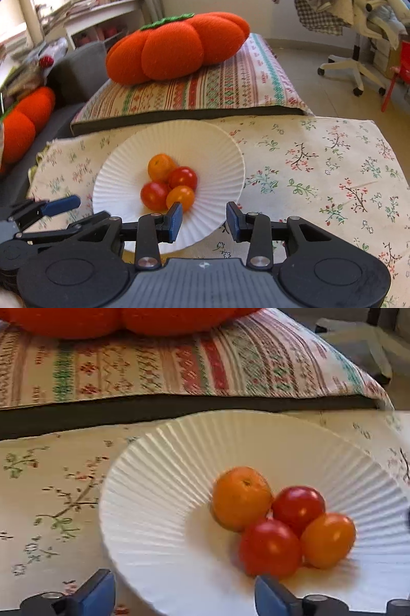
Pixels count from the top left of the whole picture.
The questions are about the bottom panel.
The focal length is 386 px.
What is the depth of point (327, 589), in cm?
21.5
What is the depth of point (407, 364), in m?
1.39
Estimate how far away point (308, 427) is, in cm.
30.8
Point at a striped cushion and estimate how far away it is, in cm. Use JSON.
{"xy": [145, 370], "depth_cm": 35.0}
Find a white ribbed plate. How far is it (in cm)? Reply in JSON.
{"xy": [155, 509], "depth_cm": 24.9}
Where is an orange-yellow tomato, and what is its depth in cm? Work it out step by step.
Position in the image: (328, 540)
Opposite edges: (311, 567), (343, 514)
Size in the image = √((343 - 311)² + (567 - 514)²) = 62 px
Real size ≈ 3.7 cm
Depth = focal length × real size / size in the image = 386 × 3.7 / 62 = 23.0 cm
